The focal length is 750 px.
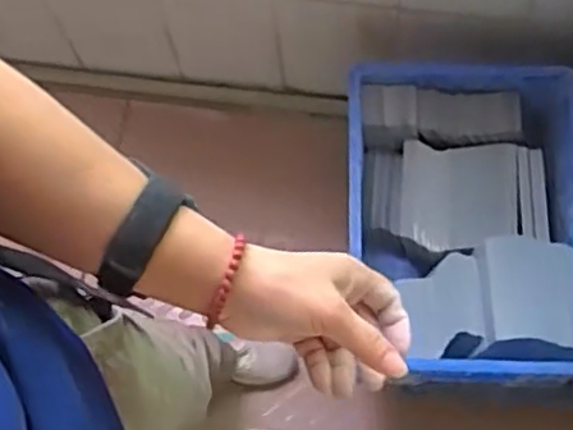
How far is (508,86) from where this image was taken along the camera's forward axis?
117.7cm

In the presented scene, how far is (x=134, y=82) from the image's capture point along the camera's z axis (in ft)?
5.043

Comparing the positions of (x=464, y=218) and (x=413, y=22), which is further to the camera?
(x=413, y=22)

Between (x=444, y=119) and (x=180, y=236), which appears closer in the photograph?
(x=180, y=236)

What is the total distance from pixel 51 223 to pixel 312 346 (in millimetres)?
182

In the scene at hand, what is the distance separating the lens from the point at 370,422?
1.247 m

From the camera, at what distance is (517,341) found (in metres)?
1.026

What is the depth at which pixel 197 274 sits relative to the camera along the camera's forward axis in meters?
0.422

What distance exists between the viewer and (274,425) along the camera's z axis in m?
1.277

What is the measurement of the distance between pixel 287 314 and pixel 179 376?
29.0cm

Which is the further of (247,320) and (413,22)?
(413,22)

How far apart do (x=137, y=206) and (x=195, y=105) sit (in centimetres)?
117.2

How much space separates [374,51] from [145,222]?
0.993 m

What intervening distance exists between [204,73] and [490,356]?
2.699 feet

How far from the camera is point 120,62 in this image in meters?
1.511

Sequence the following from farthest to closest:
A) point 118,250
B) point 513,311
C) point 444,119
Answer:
1. point 444,119
2. point 513,311
3. point 118,250

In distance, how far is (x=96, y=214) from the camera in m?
0.410

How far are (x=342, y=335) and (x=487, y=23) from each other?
3.086ft

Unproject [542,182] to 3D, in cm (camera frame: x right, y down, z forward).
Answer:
(39.1, -4.8, 113.0)

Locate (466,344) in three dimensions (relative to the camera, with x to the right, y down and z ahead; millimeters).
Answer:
(264, 190, 1074)

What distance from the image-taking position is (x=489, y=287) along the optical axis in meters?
1.082

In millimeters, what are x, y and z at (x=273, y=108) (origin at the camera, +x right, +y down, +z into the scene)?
(-23, -209, 1537)

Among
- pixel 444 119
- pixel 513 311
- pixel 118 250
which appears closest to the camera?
pixel 118 250
